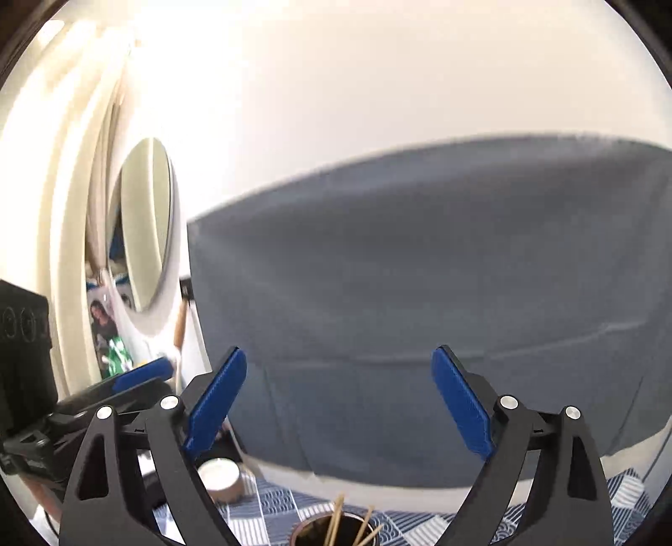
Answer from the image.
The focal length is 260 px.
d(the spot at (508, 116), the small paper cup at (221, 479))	0.84m
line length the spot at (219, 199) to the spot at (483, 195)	0.49m
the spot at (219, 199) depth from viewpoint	0.49m
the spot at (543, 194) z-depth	0.26m
